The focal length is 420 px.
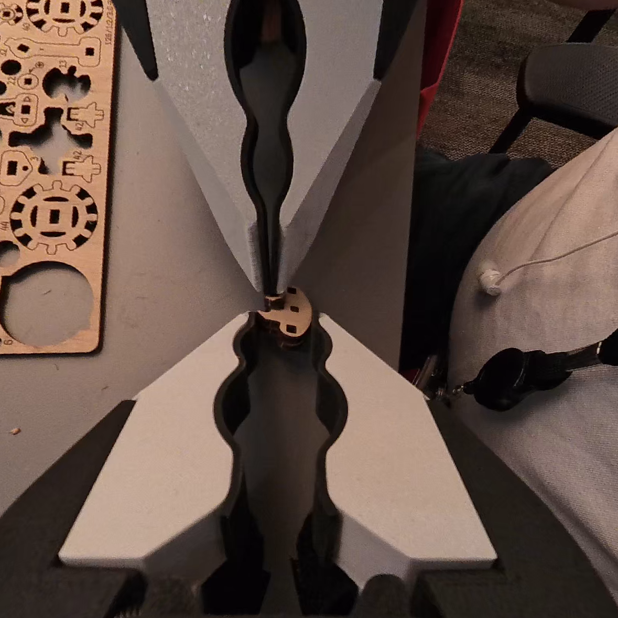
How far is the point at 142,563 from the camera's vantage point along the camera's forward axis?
0.058m

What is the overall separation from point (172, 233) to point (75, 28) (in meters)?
0.099

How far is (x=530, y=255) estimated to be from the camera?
23.0cm

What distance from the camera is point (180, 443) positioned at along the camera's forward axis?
80mm

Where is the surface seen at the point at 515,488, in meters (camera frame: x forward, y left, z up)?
(0.073, -0.036, -0.032)

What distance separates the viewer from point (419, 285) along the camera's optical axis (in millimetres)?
318

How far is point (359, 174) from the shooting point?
0.187m

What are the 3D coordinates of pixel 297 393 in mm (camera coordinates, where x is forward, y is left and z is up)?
(148, 4, -31)

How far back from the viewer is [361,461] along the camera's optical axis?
0.078 metres

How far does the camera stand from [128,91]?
18.2 centimetres

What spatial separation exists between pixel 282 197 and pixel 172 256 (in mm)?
55

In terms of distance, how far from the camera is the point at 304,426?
0.473 feet

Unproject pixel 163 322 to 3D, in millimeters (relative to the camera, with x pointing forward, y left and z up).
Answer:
(150, 53, -5)

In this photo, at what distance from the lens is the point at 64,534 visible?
62 mm
